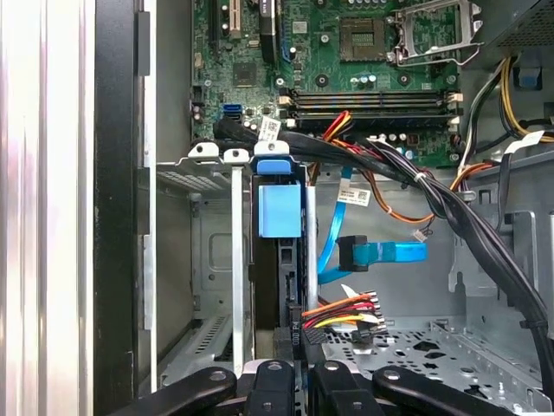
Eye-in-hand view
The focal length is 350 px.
- the spot at (308, 155) observed depth: 9.8 inches
- the spot at (421, 91) camera range: 12.0 inches
- farther object (the spot at (253, 334) | the spot at (363, 115)): The spot at (363, 115)
- the spot at (74, 243) z distance from camera: 13.3 inches
- farther target (the spot at (170, 387), the spot at (79, 143)): The spot at (79, 143)
